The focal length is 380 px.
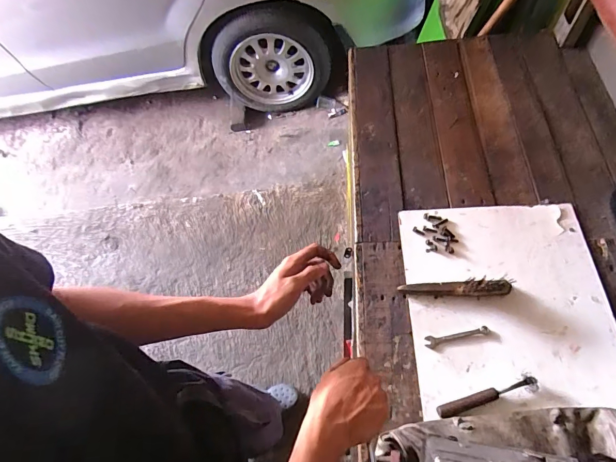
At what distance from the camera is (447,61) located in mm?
1036

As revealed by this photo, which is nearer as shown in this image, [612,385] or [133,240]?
[612,385]

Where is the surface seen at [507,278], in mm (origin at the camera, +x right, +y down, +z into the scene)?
(372, 89, 707)

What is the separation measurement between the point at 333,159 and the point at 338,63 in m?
0.448

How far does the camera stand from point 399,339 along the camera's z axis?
709 millimetres

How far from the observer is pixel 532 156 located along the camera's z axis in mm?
882

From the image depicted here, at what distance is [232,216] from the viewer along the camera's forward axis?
163.9cm

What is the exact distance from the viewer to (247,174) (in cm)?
188.9

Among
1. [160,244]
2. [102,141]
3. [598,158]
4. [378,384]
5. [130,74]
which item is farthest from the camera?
[102,141]

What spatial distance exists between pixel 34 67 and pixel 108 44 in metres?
0.368

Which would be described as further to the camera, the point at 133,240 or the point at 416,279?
the point at 133,240

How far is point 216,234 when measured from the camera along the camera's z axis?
63.09 inches

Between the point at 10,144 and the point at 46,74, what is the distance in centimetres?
54.3

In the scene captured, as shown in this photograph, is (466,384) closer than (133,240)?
Yes

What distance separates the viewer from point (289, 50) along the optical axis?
1702mm

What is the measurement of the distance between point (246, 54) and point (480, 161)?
1.242 meters

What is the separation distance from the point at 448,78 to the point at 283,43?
3.052 ft

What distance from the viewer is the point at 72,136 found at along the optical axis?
2.034m

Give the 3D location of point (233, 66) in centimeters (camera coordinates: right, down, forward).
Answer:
(-34.2, -75.8, 175.0)

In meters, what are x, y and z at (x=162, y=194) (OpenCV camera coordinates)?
(-0.691, -0.175, 1.800)

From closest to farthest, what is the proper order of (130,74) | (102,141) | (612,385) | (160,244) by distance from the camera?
(612,385), (160,244), (130,74), (102,141)

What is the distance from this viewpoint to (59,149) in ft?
6.475

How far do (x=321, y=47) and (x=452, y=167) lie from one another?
1.103m
